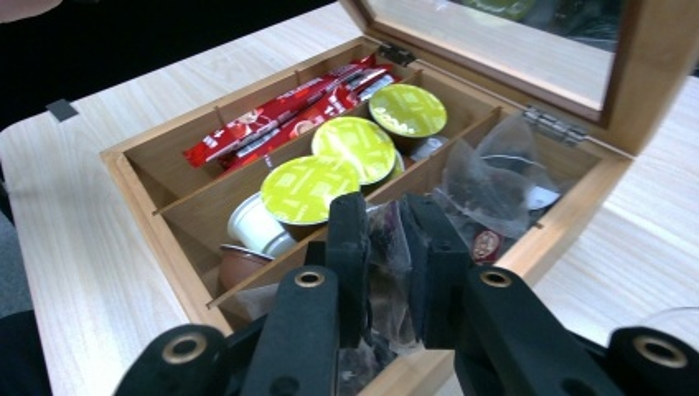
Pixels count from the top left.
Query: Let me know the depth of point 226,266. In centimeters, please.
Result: Approximately 19.5cm.
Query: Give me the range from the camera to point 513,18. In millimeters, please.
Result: 179mm or so.
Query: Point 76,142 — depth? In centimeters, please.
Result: I'd estimate 36.3cm.
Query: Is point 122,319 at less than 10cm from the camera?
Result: No
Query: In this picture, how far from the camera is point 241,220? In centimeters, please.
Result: Close to 21.5cm.
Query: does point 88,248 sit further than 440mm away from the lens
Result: No
